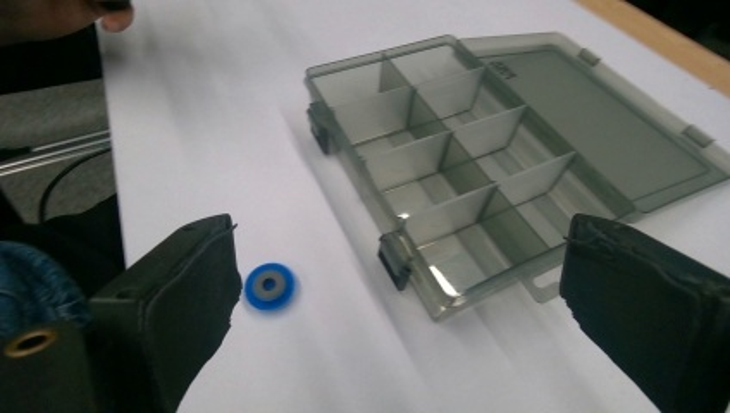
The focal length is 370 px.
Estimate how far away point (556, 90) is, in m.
0.325
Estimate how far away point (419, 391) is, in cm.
18.8
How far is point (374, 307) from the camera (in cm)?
21.3
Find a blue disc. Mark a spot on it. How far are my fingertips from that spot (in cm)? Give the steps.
Where the fingertips would meet: pixel (393, 235), depth ≈ 11.2 cm
Blue disc: pixel (269, 281), depth ≈ 21.5 cm
Forward = object depth - fingertip depth = 21.5 - 11.2 = 10.3 cm
Right of the fingertips ≈ -6.3 cm
Down from the fingertips ≈ 3.4 cm
Total distance = √(forward² + right² + down²) = √(10.3² + (-6.3)² + 3.4²) = 12.5 cm
